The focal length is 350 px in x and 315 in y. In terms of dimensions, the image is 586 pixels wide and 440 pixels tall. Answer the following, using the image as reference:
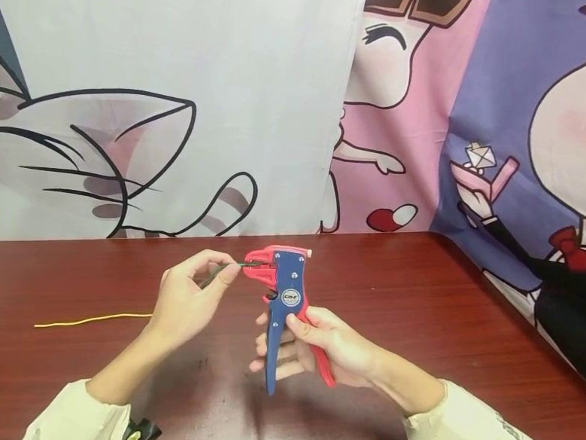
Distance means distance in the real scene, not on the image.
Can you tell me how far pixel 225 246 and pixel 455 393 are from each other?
0.48 m

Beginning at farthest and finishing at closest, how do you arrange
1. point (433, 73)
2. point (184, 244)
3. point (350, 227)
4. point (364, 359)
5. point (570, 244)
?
point (350, 227), point (184, 244), point (433, 73), point (570, 244), point (364, 359)

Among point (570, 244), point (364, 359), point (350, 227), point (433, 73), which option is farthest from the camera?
point (350, 227)

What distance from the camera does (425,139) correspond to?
0.70m

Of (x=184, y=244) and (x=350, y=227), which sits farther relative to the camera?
(x=350, y=227)

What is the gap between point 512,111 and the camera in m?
0.58

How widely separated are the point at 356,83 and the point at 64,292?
0.63m

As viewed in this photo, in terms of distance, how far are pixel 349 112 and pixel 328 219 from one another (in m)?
0.25

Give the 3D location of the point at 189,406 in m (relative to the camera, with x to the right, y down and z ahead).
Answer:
(-0.130, 0.259, 0.436)

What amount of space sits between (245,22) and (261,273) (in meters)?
0.40

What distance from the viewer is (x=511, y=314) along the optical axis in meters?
0.65

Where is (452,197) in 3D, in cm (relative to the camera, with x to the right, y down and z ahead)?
(32.8, -5.3, 75.3)

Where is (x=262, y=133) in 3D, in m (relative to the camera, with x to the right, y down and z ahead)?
(-0.054, -0.167, 0.607)

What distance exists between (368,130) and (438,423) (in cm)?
50.8

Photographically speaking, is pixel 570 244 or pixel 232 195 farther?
pixel 232 195

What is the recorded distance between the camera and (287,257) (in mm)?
380

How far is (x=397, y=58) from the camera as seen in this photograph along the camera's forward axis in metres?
0.59

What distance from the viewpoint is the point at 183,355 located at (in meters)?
0.50

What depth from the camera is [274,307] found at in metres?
0.38

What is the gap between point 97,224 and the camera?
66.4cm

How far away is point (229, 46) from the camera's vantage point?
1.663 ft

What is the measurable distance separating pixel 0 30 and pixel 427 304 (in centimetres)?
80.2

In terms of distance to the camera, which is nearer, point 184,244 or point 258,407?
point 258,407
